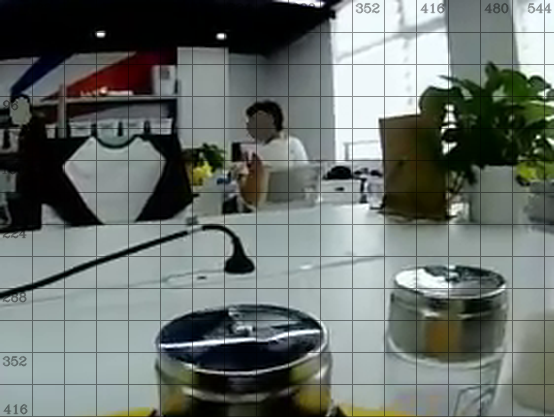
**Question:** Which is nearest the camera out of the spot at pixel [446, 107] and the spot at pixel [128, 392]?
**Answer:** The spot at pixel [128, 392].

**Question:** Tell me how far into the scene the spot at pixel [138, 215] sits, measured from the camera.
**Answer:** Around 45.5 inches.

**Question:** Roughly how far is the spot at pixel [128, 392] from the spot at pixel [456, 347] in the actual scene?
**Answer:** Around 7.3 inches.

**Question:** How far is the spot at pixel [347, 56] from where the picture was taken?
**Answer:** Around 161.7 inches.

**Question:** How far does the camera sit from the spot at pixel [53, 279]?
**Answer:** Around 14.8 inches.

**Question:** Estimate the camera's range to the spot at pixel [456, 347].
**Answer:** Around 4.6 inches.

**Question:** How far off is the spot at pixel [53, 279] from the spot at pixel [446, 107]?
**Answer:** Around 33.9 inches.

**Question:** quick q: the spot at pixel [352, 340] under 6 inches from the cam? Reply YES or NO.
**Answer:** NO.

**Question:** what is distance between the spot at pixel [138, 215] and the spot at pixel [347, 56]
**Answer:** Around 140.0 inches.

